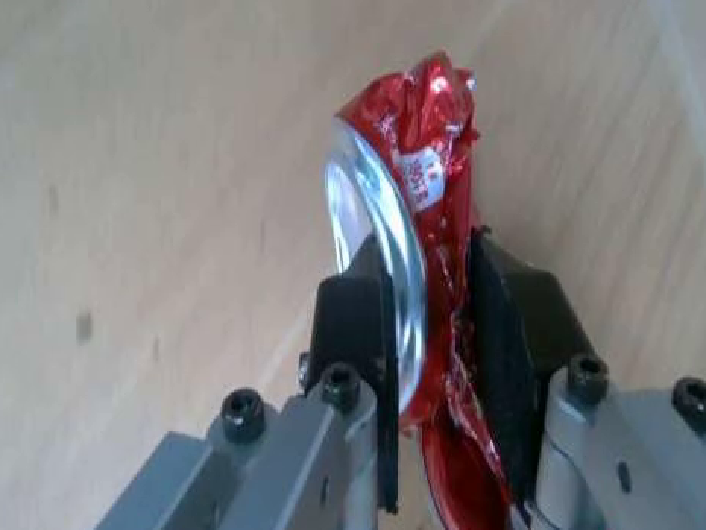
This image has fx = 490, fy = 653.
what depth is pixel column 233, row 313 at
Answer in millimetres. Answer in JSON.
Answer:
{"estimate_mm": 173}
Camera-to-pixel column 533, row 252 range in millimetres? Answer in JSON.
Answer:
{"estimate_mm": 183}
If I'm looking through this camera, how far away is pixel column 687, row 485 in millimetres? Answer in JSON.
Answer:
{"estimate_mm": 62}
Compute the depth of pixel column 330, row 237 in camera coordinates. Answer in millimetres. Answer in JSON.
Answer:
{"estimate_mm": 181}
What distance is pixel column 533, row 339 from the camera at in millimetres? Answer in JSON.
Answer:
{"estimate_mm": 96}
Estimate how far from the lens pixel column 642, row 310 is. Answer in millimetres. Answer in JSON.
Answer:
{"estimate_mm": 178}
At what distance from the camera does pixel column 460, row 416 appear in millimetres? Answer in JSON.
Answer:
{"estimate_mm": 126}
